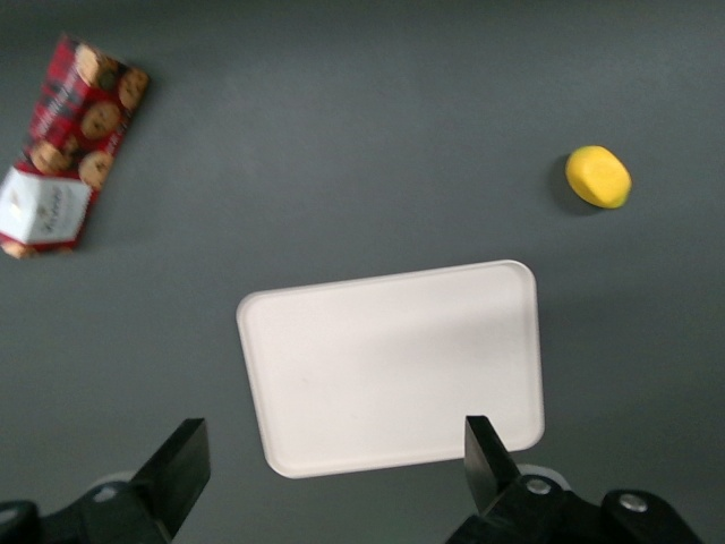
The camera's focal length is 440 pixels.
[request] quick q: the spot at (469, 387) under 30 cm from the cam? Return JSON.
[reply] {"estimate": false}
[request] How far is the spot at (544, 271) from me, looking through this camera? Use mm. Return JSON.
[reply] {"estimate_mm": 547}
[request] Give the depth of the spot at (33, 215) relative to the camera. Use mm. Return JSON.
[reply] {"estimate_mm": 492}
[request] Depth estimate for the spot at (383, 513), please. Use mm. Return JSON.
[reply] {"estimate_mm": 627}
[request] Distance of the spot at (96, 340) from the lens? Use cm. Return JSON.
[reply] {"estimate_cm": 57.6}
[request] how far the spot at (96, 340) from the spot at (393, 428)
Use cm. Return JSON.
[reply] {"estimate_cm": 41.1}
